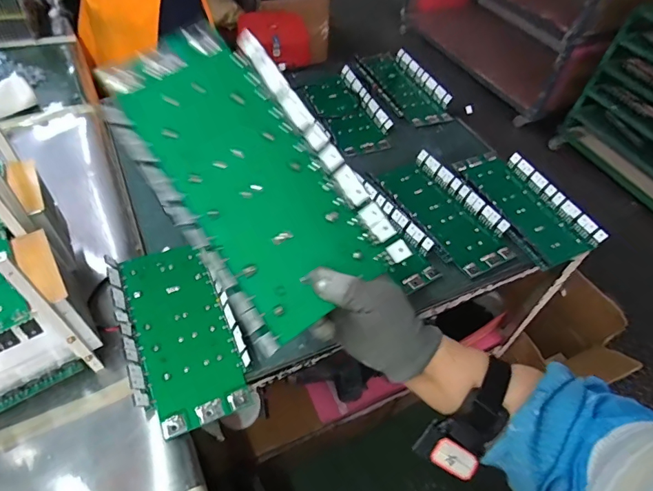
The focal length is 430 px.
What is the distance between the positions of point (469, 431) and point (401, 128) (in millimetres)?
742

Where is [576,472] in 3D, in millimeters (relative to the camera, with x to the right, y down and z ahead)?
(191, 174, 332)

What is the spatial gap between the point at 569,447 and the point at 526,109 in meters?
2.382

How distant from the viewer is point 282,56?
1831mm

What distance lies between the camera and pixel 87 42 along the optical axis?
4.296ft

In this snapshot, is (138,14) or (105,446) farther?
(138,14)

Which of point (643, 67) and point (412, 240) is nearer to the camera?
point (412, 240)

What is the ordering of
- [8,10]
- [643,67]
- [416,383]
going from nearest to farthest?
[416,383], [8,10], [643,67]

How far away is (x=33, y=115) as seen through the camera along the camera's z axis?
3.099ft

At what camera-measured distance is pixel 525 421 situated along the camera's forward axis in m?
0.342

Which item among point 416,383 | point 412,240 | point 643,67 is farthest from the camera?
point 643,67

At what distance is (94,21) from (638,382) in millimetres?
1993

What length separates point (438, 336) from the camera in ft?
1.287

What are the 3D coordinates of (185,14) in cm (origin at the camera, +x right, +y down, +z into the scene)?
(-40.1, -65.5, 123.2)

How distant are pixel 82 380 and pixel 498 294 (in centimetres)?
91.5

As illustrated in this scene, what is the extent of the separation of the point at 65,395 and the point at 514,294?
3.071 feet

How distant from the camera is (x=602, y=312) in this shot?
4.014 ft

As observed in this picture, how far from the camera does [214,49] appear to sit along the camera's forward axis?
0.404m

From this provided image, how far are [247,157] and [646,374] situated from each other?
62.27 inches

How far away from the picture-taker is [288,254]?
0.388 m

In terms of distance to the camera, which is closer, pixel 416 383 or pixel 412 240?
pixel 416 383

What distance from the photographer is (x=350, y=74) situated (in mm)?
1063

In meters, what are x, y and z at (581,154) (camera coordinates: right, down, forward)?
(1.317, -0.471, 2.235)
